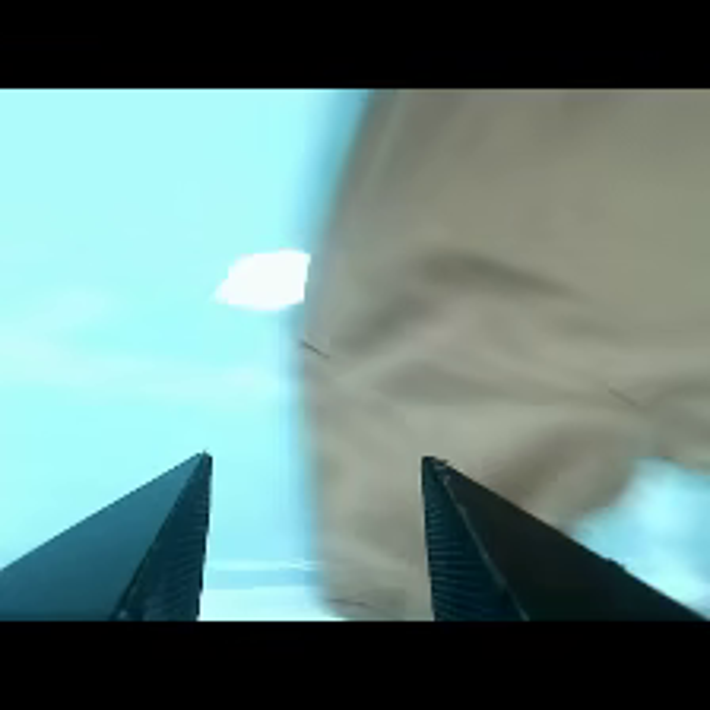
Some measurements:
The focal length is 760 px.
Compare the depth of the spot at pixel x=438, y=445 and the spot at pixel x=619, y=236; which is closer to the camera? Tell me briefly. The spot at pixel x=619, y=236 is closer to the camera.
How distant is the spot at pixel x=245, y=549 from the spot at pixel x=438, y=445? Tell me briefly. It comes to 99 mm.
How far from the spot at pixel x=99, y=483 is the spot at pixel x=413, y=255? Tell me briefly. About 141 mm apart.
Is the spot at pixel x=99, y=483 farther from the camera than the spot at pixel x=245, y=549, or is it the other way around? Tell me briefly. I think the spot at pixel x=245, y=549.
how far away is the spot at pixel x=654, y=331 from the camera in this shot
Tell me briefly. Roughly 299 mm from the viewpoint.
